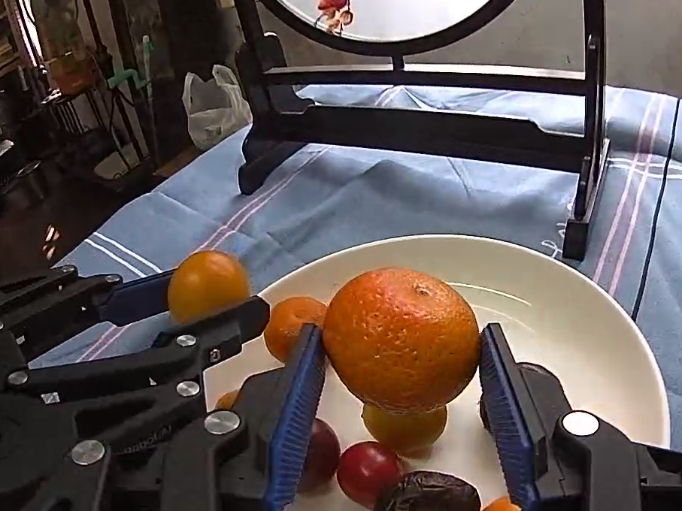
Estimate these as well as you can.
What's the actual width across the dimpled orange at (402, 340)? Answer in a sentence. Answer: It's about 3.9 cm across.
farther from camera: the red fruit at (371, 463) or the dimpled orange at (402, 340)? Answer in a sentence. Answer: The farther one is the red fruit.
